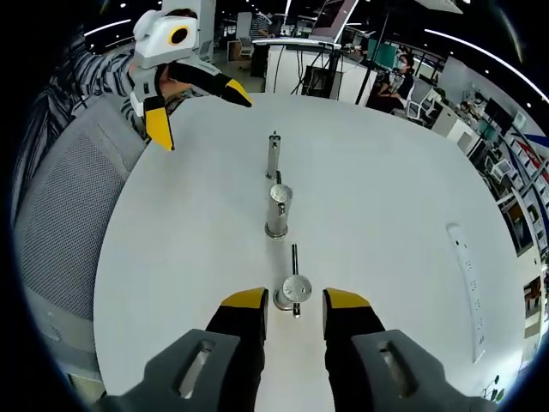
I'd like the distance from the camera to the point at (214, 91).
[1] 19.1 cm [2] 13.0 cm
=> [1] 19.1 cm
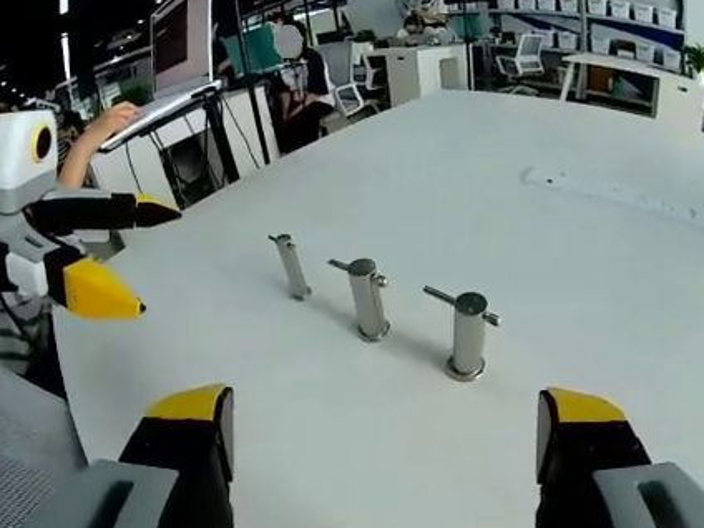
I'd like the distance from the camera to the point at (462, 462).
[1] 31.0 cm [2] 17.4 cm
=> [2] 17.4 cm
